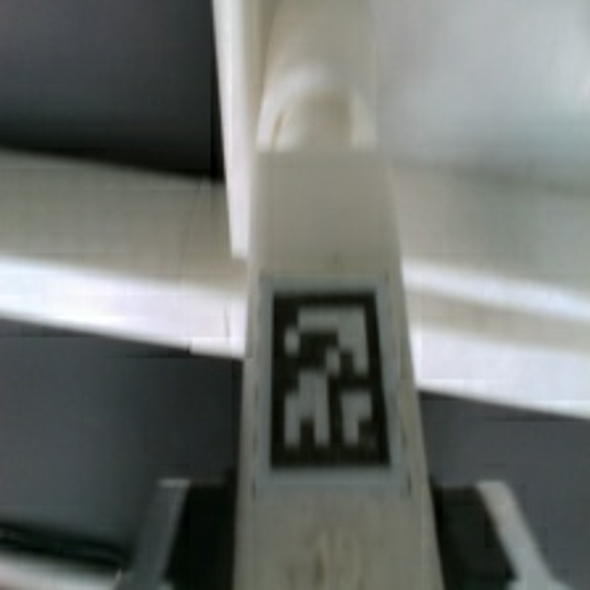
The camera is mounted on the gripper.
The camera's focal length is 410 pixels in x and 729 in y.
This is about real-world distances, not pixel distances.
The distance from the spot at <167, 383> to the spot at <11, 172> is 10.1 centimetres.
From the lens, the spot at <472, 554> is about 7.2 centimetres away.
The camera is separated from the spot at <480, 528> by 7.5 centimetres.
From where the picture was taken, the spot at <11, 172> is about 16.7 centimetres away.
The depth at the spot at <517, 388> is 15.1 centimetres.
